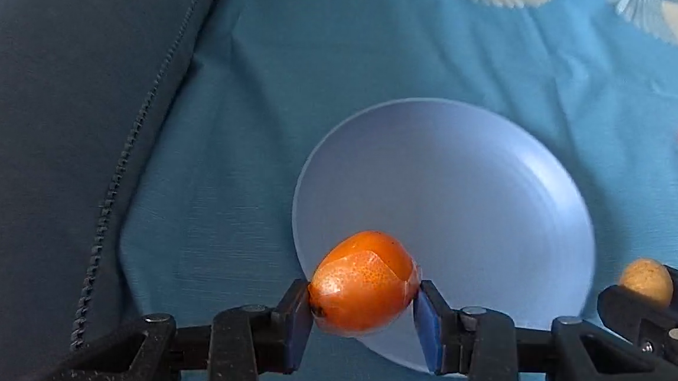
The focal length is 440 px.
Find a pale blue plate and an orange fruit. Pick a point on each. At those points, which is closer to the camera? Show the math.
Pale blue plate: at (494, 220), depth ≈ 29.4 cm
Orange fruit: at (365, 282), depth ≈ 13.3 cm
Depths: 13.3 < 29.4
Closer to the camera: orange fruit
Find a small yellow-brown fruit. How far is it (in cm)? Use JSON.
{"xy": [644, 276], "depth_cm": 15.4}
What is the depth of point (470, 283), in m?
0.268
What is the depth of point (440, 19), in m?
0.429
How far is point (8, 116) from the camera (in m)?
0.154
